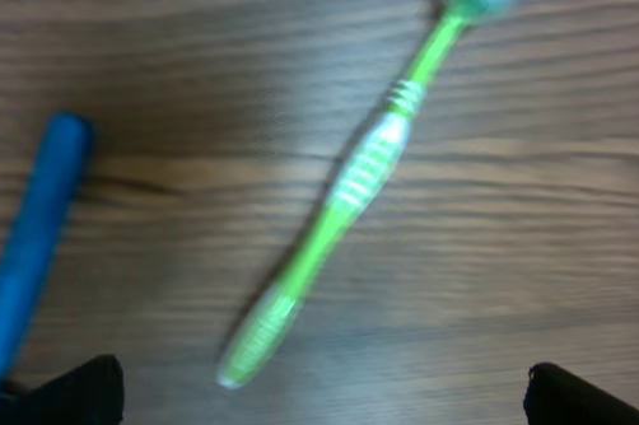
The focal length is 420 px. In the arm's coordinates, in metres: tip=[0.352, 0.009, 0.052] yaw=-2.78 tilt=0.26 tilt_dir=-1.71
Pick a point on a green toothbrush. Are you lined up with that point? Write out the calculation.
Green toothbrush: at (369, 166)
Going straight down, the gripper lands at: (304, 285)
Error right in the image: about 0.022 m
Error up in the image: about 0.044 m
Image right, in the arm's axes = (cos(yaw), sin(yaw)) = (cos(-2.78), sin(-2.78)) = (-0.935, -0.354)
Image up, in the arm's axes = (-sin(yaw), cos(yaw)) = (0.354, -0.935)
Move = error right * image right + error up * image up = 0.022 * (-0.935, -0.354) + 0.044 * (0.354, -0.935) = (-0.005, -0.049) m
Target = tip + move = (0.352, 0.009) + (-0.005, -0.049) = (0.347, -0.040) m
Length of the move = sqrt((-0.005)^2 + (-0.049)^2) = 0.049 m
Lined up (within 0.02 m)? 0.049 >= 0.02, so no
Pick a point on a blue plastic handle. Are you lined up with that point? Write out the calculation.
Blue plastic handle: at (18, 279)
Going straight down, the gripper lands at: (304, 285)
Error right in the image: about -0.093 m
Error up in the image: about 0.008 m
Image right, in the arm's axes = (cos(yaw), sin(yaw)) = (cos(-2.78), sin(-2.78)) = (-0.935, -0.354)
Image up, in the arm's axes = (-sin(yaw), cos(yaw)) = (0.354, -0.935)
Move = error right * image right + error up * image up = -0.093 * (-0.935, -0.354) + 0.008 * (0.354, -0.935) = (0.090, 0.025) m
Target = tip + move = (0.352, 0.009) + (0.090, 0.025) = (0.442, 0.034) m
Length of the move = sqrt(0.090^2 + 0.025^2) = 0.093 m
Lined up (within 0.02 m)? 0.093 >= 0.02, so no
